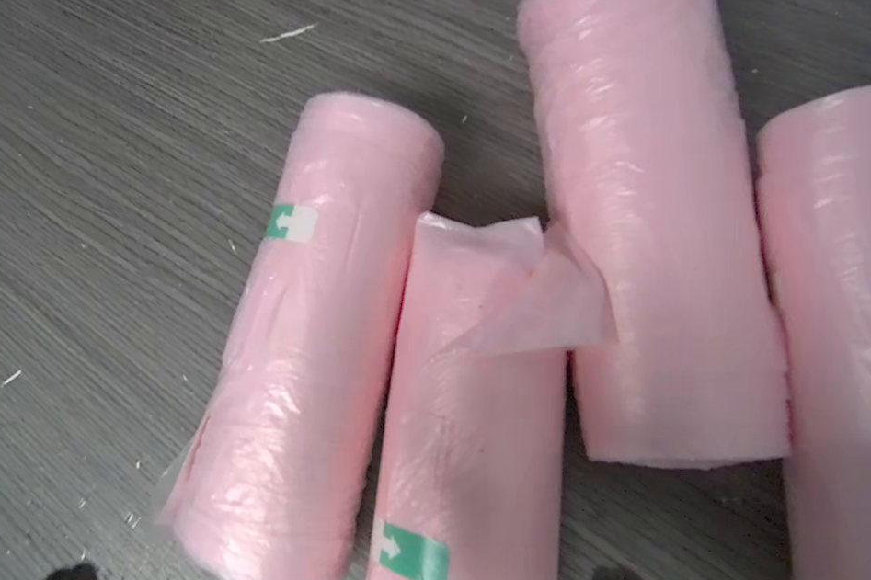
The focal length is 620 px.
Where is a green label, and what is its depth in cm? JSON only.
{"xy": [413, 556], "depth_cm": 15.2}
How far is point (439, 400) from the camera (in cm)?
15.8
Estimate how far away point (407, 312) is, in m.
0.173
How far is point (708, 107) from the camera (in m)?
0.162
